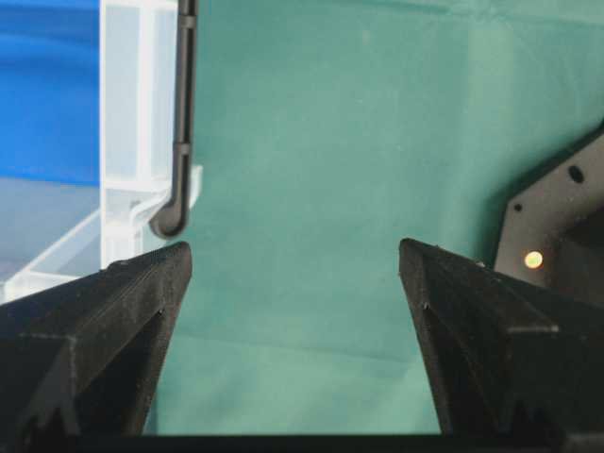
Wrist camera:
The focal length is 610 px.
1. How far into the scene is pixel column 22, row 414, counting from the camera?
around 7.9 centimeters
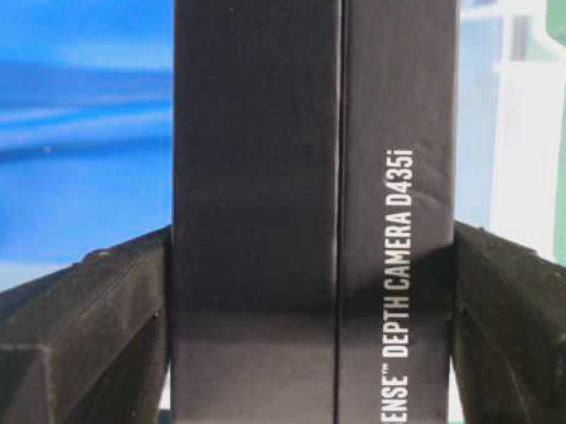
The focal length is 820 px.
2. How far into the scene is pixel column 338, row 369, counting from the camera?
around 13.8 centimeters
